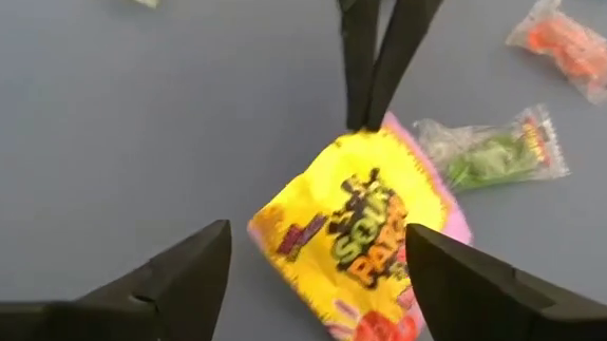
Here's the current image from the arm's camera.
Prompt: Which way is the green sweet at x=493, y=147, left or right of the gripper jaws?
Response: right

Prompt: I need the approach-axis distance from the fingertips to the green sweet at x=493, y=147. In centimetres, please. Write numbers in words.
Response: seven centimetres

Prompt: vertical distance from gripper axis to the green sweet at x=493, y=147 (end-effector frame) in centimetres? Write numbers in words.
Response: one centimetre up

